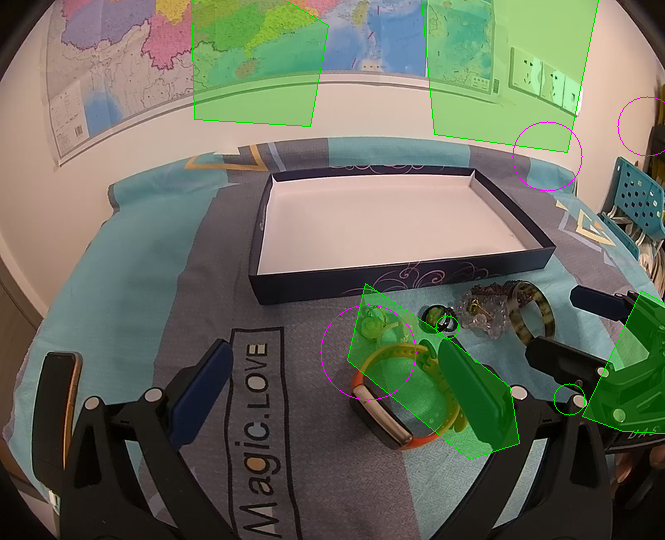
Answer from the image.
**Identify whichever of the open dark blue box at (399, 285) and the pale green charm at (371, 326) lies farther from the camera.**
open dark blue box

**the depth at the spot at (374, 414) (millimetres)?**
114

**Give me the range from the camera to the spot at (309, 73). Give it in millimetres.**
299

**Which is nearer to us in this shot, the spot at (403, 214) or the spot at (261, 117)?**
spot at (403, 214)

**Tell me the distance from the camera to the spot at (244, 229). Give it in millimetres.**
266

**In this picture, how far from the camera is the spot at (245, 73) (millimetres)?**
284

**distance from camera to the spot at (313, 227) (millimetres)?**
264

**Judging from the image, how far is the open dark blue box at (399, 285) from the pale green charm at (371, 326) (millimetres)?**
46

